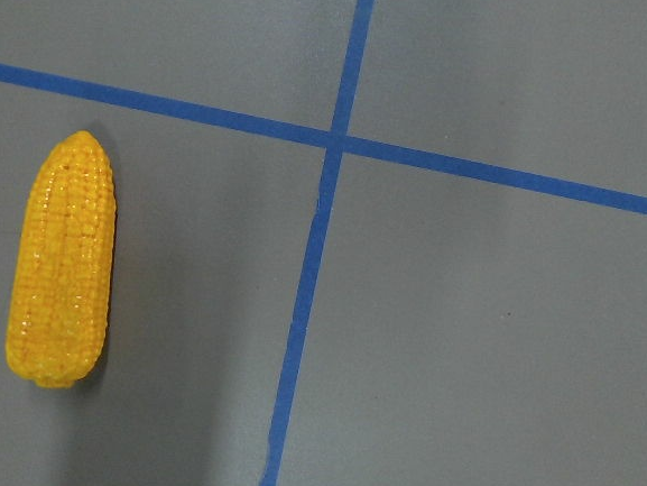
Input: What distance is point (591, 139) from the camera at? Report lengths in metres.
Output: 0.317
Input: Where along the depth axis is point (3, 263), counting from the camera? Report lengths in metres.
Output: 0.300
Input: For this image, is point (29, 100) less than 0.7m away from the camera?
Output: Yes
Input: What is the direct line distance between point (529, 381) and point (99, 203)? Report lengths in metres.
Output: 0.270
Input: Compute the depth of point (99, 203) in camera coordinates. Report lengths in metres.
Output: 0.275
Input: Give an estimate of the distance between point (3, 263) and point (29, 100). Report lengths in metres.
Output: 0.096
Input: How far is point (442, 52) from me, looking through this camera? Report lengths in metres.
Output: 0.311
